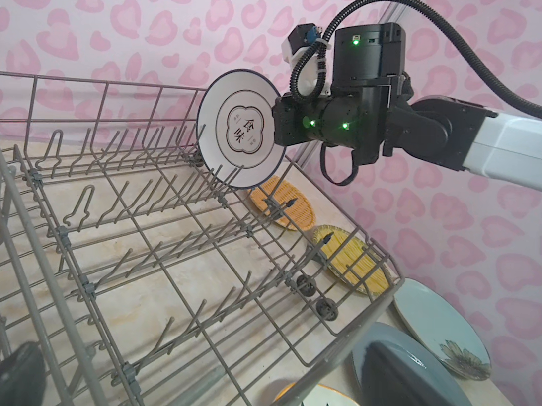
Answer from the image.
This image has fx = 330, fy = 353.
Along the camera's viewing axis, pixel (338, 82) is 15.3 inches out.
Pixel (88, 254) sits 16.9 inches from the camera.
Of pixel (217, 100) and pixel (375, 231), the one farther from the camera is pixel (375, 231).
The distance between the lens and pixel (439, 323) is 30.8 inches.
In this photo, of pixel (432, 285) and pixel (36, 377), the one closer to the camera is pixel (36, 377).
